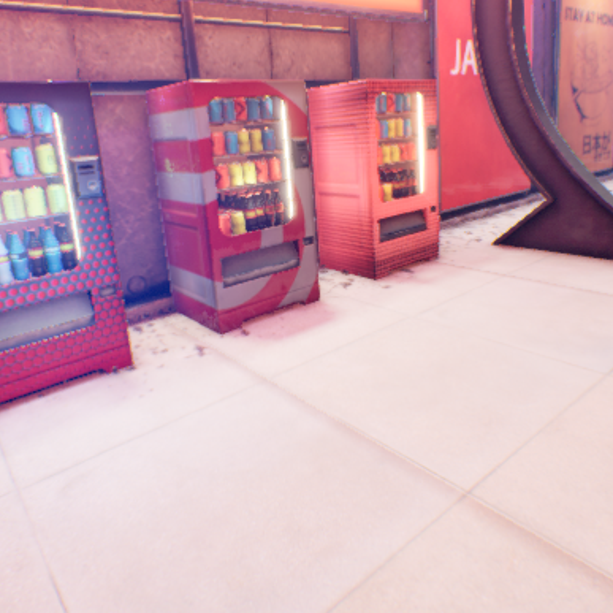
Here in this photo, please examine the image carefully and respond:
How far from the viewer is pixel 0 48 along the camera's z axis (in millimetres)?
3657

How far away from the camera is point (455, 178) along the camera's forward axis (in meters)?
7.41

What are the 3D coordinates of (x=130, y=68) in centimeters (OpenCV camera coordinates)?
(-158, -215, 428)

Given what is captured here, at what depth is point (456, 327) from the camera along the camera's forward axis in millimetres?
4098

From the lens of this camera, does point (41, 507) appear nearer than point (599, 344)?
Yes

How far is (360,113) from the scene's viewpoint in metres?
4.86

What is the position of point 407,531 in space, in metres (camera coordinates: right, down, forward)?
(0.41, 0.89, 2.22)

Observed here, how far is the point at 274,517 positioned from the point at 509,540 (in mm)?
952

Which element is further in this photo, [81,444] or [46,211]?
[46,211]

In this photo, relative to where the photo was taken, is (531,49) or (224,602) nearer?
(224,602)

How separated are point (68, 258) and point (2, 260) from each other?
41 cm

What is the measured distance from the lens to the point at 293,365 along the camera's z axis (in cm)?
369

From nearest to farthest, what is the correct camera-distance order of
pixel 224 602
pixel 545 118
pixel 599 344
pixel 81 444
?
pixel 224 602
pixel 81 444
pixel 599 344
pixel 545 118

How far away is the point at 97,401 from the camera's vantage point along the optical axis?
11.2ft

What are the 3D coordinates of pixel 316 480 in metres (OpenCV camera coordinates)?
(0.04, 0.80, 2.55)

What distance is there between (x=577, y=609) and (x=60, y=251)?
11.2 feet

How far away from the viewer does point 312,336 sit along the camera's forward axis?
162 inches

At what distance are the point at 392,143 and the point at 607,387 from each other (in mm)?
3681

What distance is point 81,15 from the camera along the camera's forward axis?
12.7 feet

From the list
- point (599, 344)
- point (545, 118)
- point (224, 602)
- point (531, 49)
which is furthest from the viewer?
point (531, 49)

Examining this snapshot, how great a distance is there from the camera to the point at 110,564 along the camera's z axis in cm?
218

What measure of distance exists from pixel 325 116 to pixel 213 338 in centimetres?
270

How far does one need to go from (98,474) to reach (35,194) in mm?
1832
